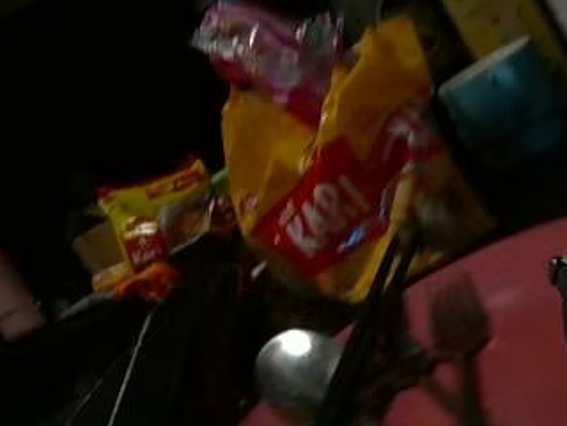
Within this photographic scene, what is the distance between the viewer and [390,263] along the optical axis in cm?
39.8

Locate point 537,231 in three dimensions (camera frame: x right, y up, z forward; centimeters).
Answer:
(11.2, -0.8, 30.7)

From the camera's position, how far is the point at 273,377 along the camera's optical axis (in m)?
0.296

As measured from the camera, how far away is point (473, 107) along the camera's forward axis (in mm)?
531

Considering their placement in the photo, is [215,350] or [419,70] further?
[419,70]

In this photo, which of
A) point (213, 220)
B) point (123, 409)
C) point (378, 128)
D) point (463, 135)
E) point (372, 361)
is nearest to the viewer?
point (123, 409)

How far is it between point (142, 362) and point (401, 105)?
0.375 metres

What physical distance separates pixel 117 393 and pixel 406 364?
0.226 m

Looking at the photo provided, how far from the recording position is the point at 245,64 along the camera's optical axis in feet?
1.483

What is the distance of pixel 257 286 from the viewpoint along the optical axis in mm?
532

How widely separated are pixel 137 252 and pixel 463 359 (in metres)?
0.713

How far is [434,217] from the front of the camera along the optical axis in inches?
16.42

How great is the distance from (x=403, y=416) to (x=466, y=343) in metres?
0.044

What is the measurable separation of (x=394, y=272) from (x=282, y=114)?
0.137 m

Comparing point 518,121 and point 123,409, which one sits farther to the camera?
point 518,121

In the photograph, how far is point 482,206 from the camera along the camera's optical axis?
1.487 ft

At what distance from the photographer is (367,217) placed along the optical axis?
0.436 metres

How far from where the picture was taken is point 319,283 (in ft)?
1.502

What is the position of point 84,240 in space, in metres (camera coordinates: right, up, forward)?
(-0.330, -0.042, 1.219)

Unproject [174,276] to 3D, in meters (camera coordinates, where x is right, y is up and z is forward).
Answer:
(-0.070, -0.039, 0.472)

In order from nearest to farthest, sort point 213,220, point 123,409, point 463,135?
point 123,409 → point 463,135 → point 213,220

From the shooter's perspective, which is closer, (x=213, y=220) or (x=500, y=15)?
(x=500, y=15)

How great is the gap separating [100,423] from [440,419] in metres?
0.184
